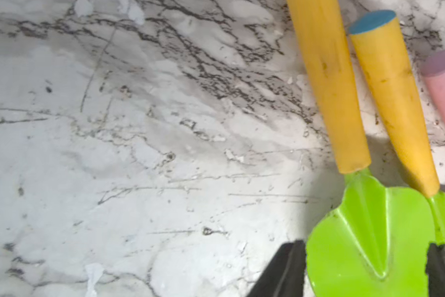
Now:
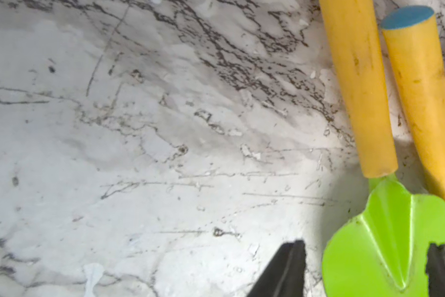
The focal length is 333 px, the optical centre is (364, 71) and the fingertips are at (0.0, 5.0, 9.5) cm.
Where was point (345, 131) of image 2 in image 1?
[323, 132]
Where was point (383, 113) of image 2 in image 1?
[353, 112]
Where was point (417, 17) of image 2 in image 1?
[378, 21]
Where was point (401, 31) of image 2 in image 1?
[365, 35]
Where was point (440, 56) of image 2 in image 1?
[406, 56]
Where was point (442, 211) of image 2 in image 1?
[419, 202]
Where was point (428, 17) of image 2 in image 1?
[390, 20]
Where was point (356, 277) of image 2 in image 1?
[337, 267]
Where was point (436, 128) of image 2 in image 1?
[407, 124]
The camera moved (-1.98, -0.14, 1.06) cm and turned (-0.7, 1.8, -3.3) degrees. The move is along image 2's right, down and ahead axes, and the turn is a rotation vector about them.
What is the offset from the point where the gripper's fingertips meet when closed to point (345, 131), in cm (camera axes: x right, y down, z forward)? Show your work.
In image 1: (323, 132)
Lens distortion: small
Corrected for the turn = (323, 132) rotated by (0.7, -1.8, 3.3) degrees = (309, 125)
Shift in x = 309 - 345 = -36 px
Pixels from centre = 309 - 364 = -55 px
Depth = (focal length * move right - pixels from centre * move ahead) / shift = (333 * (-1.98) - (-55) * 1.06) / (-36) = (-659.34 - (-58.3)) / (-36) = -601.04 / (-36) = 16.7 cm
Right of the camera ≈ -1.0 cm
Down from the camera ≈ 2.8 cm
From the fingertips = (right, down, depth) - fingertips = (-1.0, 2.8, 16.7) - (0.0, 5.0, 9.5) = (-1.0, -2.2, 7.2) cm
Would the fingertips close on that exact spot? no
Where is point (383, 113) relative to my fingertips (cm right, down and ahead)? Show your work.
In image 1: (353, 112)
Lens distortion: small
Corrected for the turn = (353, 112) rotated by (0.7, -1.8, 3.3) degrees = (340, 107)
Shift in x = 340 - 383 = -43 px
Pixels from centre = 340 - 364 = -24 px
Depth = (focal length * move right - pixels from centre * move ahead) / shift = (333 * (-1.98) - (-24) * 1.06) / (-43) = (-659.34 - (-25.44)) / (-43) = -633.9 / (-43) = 14.7 cm
Right of the camera ≈ 0.9 cm
Down from the camera ≈ 1.7 cm
From the fingertips = (right, down, depth) - fingertips = (0.9, 1.7, 14.7) - (0.0, 5.0, 9.5) = (0.9, -3.3, 5.2) cm
Would the fingertips close on that exact spot? no
